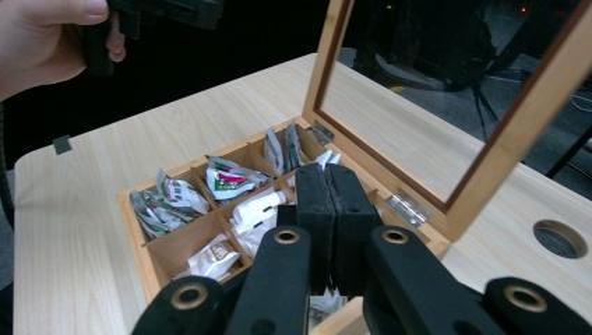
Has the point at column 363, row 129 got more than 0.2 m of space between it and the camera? yes
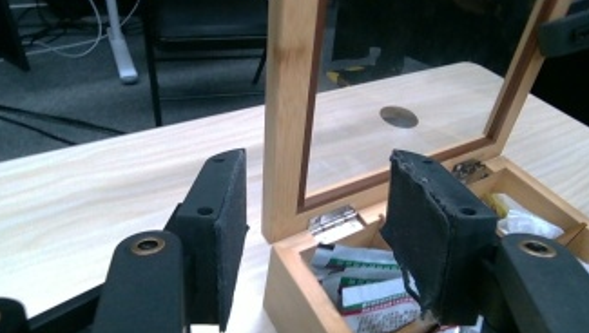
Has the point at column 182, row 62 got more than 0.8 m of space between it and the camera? yes
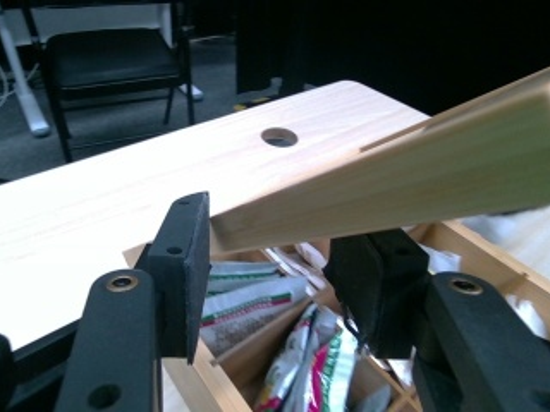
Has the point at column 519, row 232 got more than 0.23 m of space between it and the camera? yes
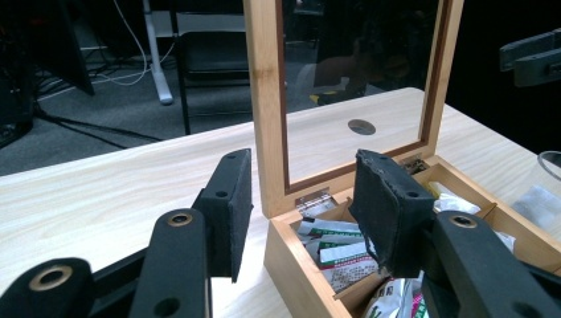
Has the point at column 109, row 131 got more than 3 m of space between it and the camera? no
